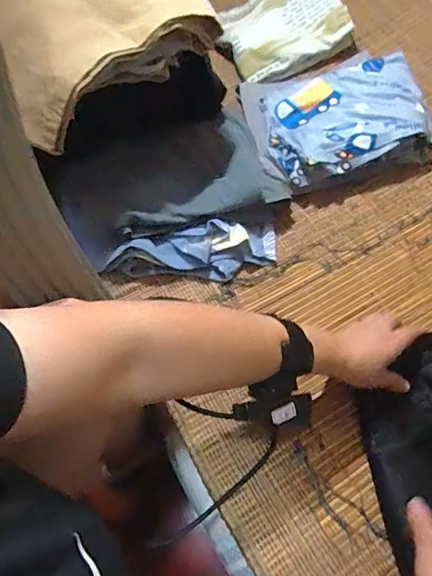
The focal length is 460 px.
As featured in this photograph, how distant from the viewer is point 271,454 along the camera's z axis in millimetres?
474

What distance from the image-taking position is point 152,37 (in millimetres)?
459

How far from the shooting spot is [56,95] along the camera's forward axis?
458 mm

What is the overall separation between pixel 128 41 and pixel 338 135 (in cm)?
29.7

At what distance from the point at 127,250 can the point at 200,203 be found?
10.5cm

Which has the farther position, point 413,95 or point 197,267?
point 413,95

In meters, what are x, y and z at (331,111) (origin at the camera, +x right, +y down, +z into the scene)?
(0.165, -0.249, 0.636)

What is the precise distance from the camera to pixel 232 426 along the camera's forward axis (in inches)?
19.26

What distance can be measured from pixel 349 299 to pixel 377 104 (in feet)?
0.946

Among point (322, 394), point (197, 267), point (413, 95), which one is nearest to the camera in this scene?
point (322, 394)

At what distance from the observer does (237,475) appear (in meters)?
0.460

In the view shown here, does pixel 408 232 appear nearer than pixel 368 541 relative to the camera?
No

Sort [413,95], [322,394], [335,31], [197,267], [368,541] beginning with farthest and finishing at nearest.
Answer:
1. [335,31]
2. [413,95]
3. [197,267]
4. [322,394]
5. [368,541]

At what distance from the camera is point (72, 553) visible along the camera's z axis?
265mm

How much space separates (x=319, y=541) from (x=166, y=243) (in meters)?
0.362

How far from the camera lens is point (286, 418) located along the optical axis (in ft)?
1.357

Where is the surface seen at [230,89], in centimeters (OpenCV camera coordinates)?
(2.5, -31.8, 73.6)

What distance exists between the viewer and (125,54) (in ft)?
1.500

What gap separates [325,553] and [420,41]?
2.576ft

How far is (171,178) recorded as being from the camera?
615mm

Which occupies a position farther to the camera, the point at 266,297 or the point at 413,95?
the point at 413,95

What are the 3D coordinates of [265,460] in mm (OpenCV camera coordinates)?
(52, 179, 471)

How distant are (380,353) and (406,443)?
0.102 metres
